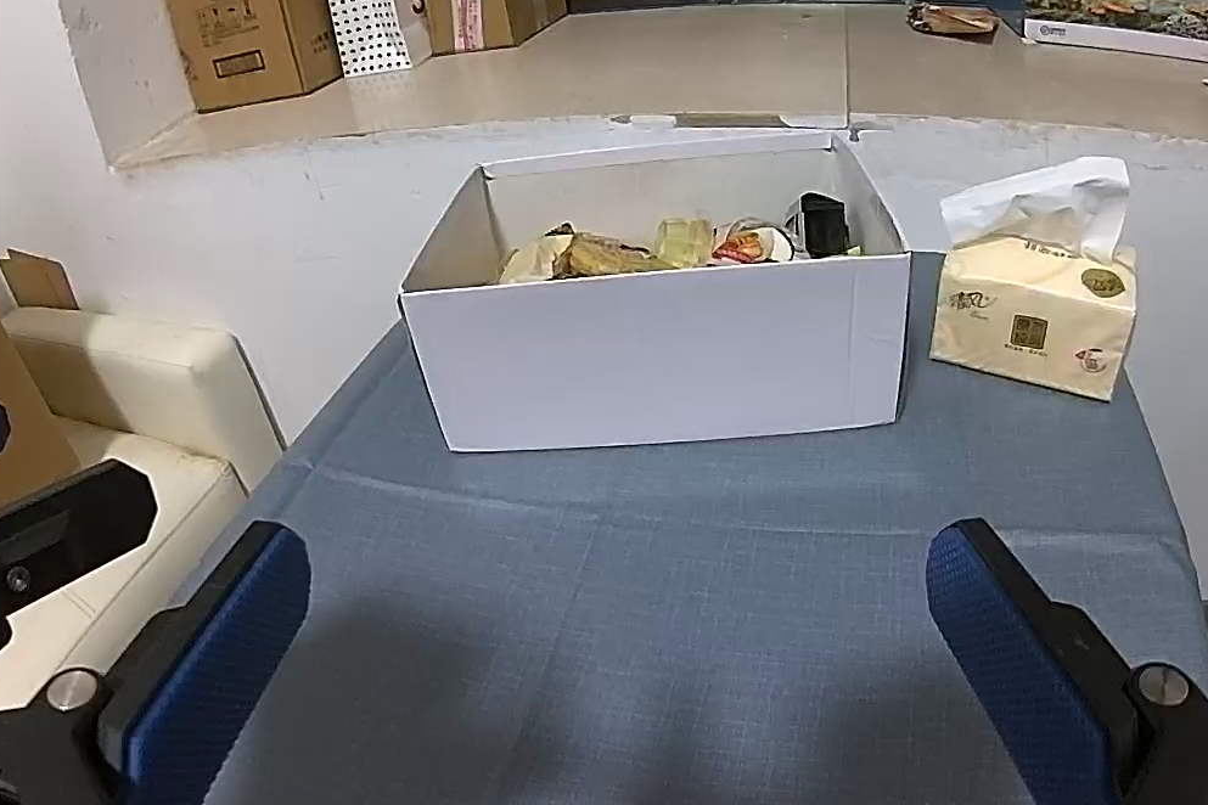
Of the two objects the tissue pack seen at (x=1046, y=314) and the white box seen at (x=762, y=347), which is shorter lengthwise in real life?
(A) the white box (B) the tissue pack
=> B
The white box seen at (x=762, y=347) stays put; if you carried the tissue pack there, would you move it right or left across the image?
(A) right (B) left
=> B
